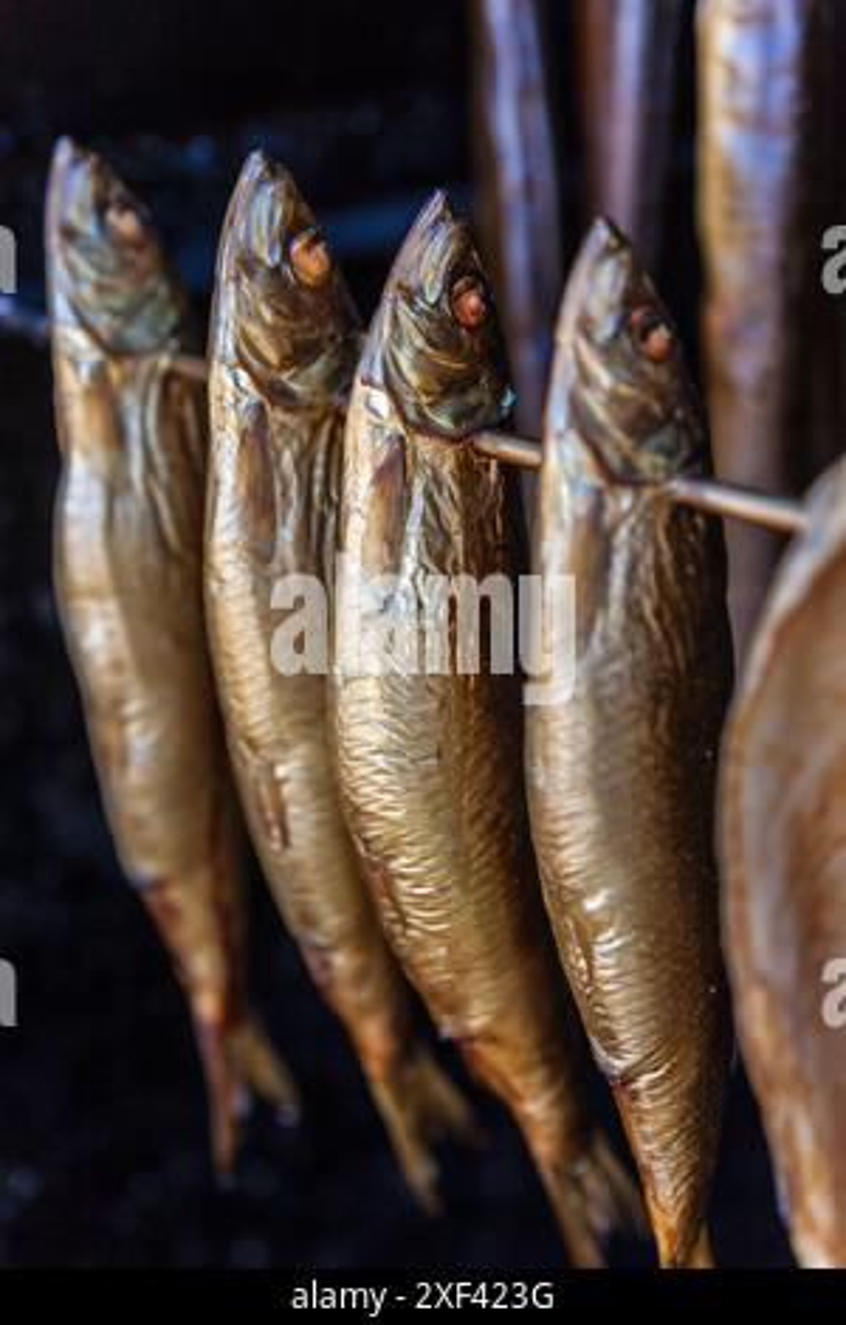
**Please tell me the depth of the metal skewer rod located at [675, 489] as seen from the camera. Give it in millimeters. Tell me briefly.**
546 mm or so.

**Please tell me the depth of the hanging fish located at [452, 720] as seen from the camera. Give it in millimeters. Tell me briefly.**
607 mm or so.

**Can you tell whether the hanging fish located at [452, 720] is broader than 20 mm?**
Yep

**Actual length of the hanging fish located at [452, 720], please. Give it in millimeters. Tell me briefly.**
250 mm end to end.

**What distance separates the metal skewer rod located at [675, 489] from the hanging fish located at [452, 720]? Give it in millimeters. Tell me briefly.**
It comes to 91 mm.

